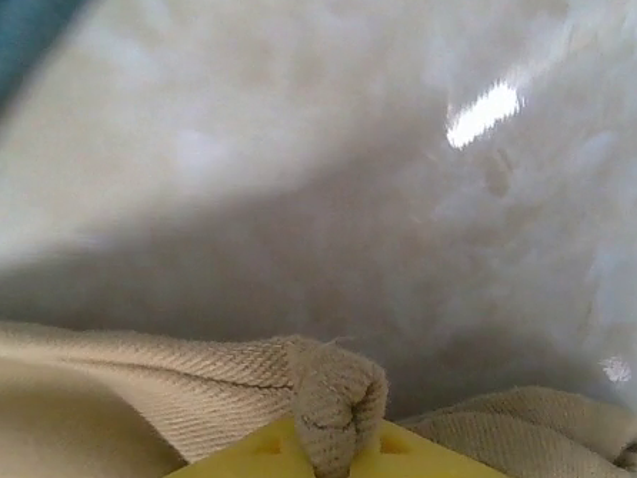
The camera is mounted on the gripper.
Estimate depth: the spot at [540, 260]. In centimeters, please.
17.1
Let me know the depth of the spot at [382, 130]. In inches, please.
6.6
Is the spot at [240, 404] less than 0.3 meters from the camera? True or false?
True.
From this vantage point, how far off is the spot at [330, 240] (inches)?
7.0
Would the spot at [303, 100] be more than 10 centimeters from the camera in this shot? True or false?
True.
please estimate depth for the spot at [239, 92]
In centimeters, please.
17.2
